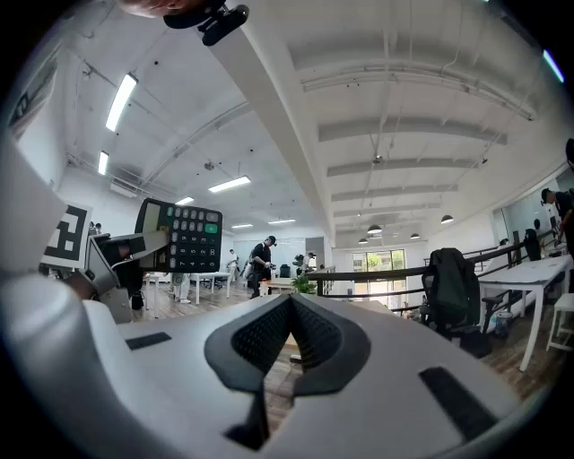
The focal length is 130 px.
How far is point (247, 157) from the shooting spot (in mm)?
3278

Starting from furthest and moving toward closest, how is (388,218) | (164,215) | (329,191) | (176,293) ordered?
1. (388,218)
2. (329,191)
3. (176,293)
4. (164,215)

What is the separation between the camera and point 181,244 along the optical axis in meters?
0.190

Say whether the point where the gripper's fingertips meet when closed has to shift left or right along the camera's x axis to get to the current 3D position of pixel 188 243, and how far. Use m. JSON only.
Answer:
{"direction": "left", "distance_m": 0.164}

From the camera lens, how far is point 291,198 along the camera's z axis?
560.9 centimetres

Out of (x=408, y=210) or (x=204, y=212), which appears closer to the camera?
(x=204, y=212)

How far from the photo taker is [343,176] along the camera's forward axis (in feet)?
13.131

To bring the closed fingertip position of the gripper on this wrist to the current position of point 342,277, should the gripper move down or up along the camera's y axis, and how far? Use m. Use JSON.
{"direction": "down", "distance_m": 0.464}

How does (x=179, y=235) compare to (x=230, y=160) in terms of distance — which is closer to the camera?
(x=179, y=235)

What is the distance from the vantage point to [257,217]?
24.413 ft

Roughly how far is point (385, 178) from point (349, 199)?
60.19 inches

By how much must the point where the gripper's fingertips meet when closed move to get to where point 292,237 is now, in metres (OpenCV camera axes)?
(0.172, 0.412, 6.768)

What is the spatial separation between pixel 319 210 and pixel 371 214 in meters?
4.707

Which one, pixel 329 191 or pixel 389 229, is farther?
pixel 389 229

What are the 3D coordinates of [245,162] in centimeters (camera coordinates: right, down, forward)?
(-123.5, -182.5, 347.6)

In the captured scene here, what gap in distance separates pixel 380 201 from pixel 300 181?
5.104 m

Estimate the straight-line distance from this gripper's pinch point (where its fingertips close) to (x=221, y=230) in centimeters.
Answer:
18.8

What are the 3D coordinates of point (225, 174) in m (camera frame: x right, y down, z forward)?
(-2.018, -1.694, 3.887)

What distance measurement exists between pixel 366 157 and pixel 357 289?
22.958 feet

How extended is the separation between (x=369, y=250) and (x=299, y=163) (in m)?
7.449

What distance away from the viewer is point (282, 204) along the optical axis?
6.175 m

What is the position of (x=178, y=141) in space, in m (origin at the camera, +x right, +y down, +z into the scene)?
(-2.469, -1.941, 2.218)

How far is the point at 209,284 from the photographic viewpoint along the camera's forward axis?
5154mm

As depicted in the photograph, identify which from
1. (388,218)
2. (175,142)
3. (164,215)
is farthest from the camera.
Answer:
(388,218)

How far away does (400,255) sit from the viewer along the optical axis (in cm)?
655.6

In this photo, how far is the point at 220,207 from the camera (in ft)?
20.854

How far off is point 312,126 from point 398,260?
8239 millimetres
